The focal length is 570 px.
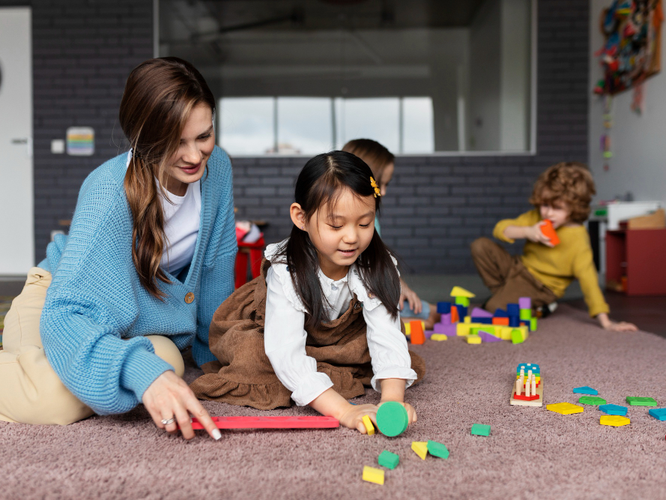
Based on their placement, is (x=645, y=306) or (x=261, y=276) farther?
(x=645, y=306)

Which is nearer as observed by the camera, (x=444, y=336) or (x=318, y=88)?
(x=444, y=336)

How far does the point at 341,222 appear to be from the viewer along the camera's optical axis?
1.22m

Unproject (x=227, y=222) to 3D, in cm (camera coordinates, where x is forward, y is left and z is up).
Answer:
(163, 30, 8)

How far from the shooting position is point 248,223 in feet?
9.70

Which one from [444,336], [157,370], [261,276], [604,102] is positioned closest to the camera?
[157,370]

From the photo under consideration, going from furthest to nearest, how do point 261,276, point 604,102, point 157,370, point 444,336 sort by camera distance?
point 604,102 → point 444,336 → point 261,276 → point 157,370

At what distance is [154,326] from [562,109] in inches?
170

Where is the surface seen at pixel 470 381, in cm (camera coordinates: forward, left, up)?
(154, -36, -35)

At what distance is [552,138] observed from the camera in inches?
187

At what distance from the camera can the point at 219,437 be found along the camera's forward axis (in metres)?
1.04

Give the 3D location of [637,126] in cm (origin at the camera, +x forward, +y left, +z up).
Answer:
(403, -211, 86)

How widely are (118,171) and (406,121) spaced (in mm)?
3791

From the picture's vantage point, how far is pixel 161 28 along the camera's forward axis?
15.9 feet

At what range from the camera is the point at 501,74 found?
187 inches

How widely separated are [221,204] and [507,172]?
366 centimetres

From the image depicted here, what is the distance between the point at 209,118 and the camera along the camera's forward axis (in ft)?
4.18

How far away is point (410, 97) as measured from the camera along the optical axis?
4.80 metres

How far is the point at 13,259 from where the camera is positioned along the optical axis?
483cm

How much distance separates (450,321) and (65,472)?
6.06 feet

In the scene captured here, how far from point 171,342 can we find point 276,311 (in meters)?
0.29

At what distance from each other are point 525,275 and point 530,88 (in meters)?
2.58
